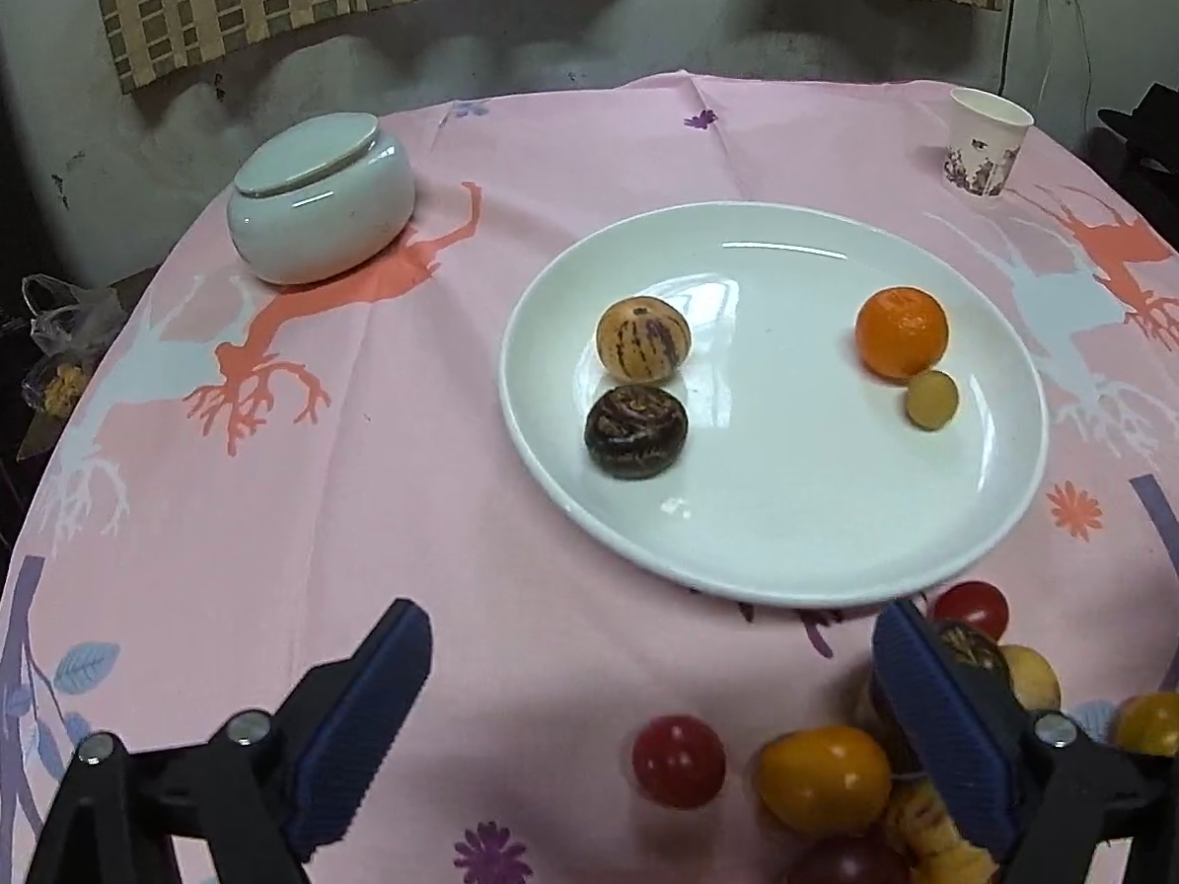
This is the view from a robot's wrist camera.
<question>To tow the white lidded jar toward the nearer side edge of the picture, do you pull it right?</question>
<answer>No</answer>
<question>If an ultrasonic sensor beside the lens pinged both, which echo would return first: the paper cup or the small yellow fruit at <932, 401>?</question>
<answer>The small yellow fruit</answer>
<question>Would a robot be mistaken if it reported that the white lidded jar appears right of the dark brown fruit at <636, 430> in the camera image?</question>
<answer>Yes</answer>
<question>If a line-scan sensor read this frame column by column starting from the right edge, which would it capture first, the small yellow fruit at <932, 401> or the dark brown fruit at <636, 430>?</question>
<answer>The small yellow fruit</answer>
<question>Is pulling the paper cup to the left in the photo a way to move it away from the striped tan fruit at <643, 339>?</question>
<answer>No</answer>
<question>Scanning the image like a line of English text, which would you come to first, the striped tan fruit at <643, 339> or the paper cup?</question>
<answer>The striped tan fruit</answer>
